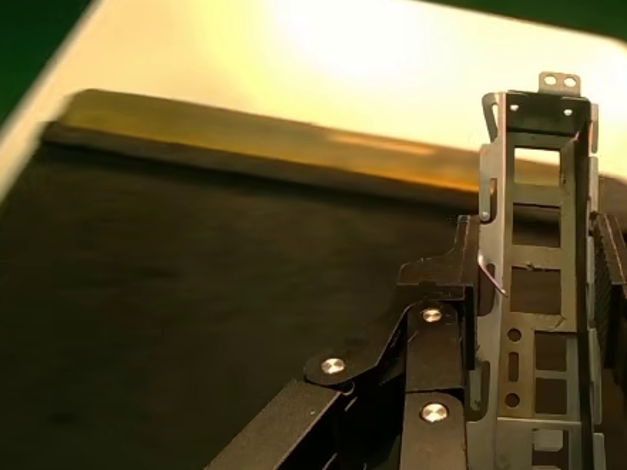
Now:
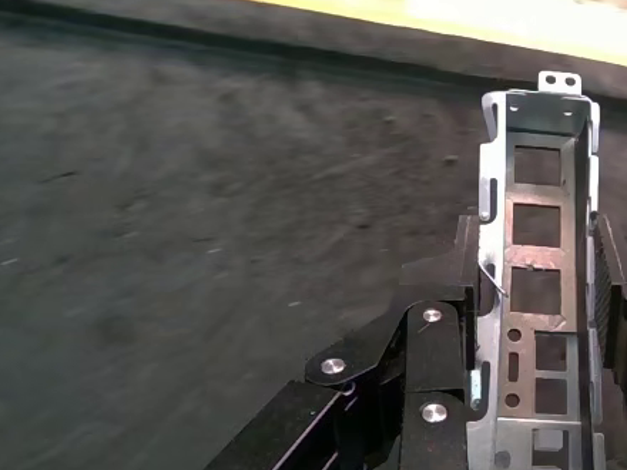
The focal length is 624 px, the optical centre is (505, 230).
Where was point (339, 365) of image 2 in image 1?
on the gripper
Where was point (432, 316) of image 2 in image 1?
on the gripper
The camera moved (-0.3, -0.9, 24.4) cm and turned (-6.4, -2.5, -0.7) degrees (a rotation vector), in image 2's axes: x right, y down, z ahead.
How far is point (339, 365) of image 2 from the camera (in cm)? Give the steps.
In image 1: it moves with the camera, so can't triangulate
Depth by eye ~ 10.5 cm
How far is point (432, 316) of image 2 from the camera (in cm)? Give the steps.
In image 1: it moves with the camera, so can't triangulate
Depth by eye ~ 11.6 cm
